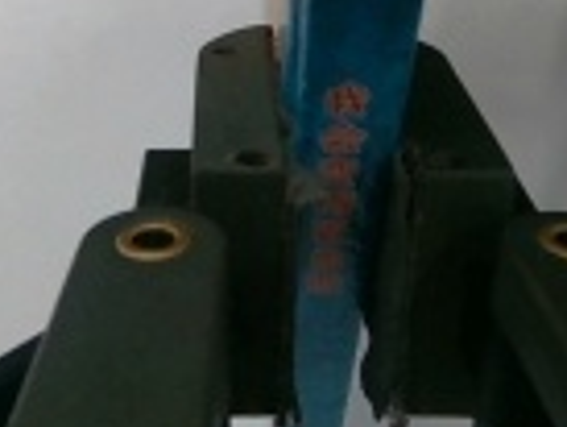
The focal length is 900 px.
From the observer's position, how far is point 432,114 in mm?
93

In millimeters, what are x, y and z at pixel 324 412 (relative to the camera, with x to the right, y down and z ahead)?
(5, 23, 109)

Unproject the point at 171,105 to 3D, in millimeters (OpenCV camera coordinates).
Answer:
(-41, -40, 328)

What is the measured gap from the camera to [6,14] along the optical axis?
358 mm

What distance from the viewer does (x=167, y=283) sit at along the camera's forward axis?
72 millimetres

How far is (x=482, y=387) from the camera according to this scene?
0.290 feet

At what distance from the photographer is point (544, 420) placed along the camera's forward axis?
0.267 ft

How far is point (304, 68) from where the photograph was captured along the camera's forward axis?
7.8 cm

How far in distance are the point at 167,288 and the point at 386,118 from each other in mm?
26

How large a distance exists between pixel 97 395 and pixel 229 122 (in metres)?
0.038

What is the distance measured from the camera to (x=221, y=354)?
0.220 feet

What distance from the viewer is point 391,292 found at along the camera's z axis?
0.297 feet

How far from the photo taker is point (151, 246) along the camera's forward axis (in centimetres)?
7.9

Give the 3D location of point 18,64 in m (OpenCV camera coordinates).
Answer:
(-0.103, -0.058, 0.342)
